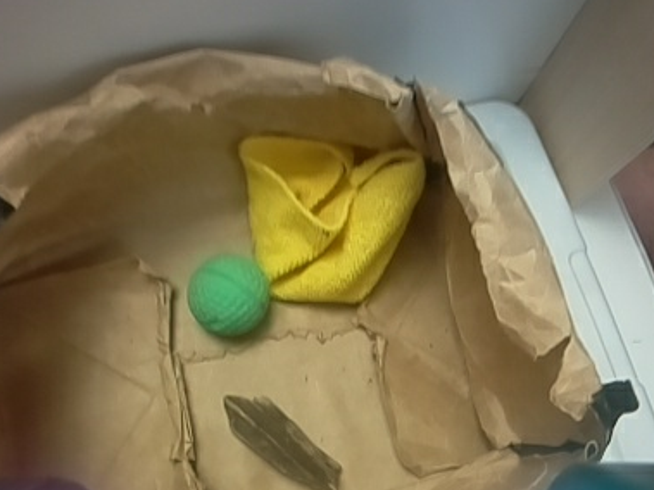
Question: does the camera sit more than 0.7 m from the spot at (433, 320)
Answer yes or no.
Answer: no

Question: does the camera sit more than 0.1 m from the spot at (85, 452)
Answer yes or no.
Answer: yes

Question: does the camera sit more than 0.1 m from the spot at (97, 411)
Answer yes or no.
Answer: yes

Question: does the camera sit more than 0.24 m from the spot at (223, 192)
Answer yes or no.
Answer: yes

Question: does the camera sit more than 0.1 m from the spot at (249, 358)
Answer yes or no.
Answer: yes

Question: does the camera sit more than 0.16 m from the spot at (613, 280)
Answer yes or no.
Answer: yes

